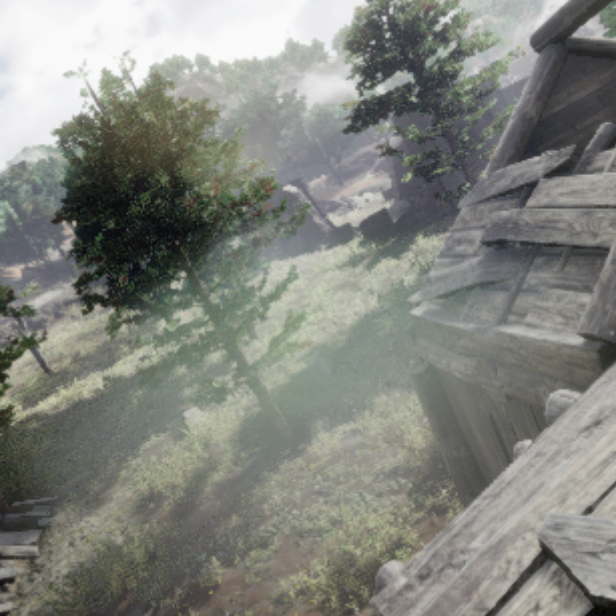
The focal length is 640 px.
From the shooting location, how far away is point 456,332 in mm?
8238

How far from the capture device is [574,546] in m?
3.90

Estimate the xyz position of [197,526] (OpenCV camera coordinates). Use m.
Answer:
(-2.35, 4.39, 14.01)

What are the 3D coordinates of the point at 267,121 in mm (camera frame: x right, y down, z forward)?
(-4878, -22421, 73982)

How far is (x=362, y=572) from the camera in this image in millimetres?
10832

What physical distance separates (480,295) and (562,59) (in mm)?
4949

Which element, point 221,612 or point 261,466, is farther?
point 261,466

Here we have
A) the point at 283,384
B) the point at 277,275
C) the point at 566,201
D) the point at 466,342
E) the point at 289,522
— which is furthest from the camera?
the point at 277,275

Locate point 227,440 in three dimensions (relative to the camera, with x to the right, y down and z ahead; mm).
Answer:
(-2139, 3275, 17163)

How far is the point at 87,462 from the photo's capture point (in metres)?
20.0

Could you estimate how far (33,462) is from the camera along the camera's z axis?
22.6m

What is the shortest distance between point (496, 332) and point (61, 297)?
55.9 m

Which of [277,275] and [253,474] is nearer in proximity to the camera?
[253,474]

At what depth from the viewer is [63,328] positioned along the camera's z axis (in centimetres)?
4688

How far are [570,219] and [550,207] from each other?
558 mm

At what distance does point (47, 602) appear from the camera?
44.4ft

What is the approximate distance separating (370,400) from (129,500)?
654 centimetres

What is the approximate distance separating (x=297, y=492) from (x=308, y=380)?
226 inches

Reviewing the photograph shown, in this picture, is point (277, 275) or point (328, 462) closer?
point (328, 462)

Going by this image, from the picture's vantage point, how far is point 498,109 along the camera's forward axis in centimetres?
3469

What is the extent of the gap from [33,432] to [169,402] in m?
6.94

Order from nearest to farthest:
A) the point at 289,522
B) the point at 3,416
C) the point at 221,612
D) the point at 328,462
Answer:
1. the point at 221,612
2. the point at 289,522
3. the point at 328,462
4. the point at 3,416

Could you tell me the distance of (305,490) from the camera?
13.7 m
